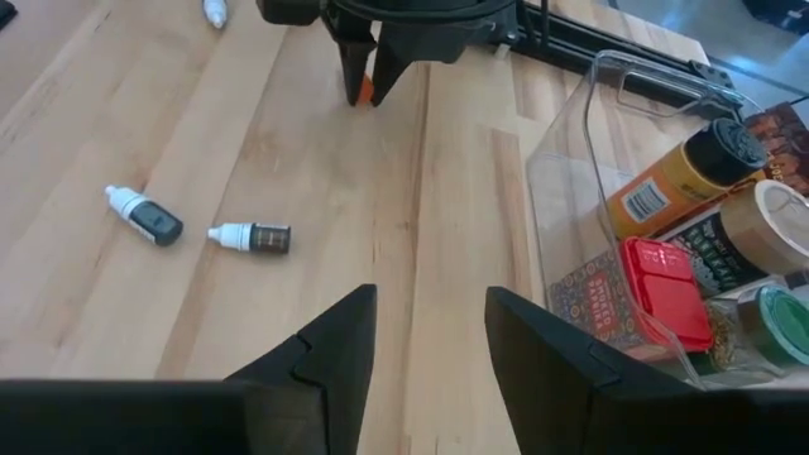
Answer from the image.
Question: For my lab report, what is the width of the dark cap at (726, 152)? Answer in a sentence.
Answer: I'd estimate 4.5 cm.

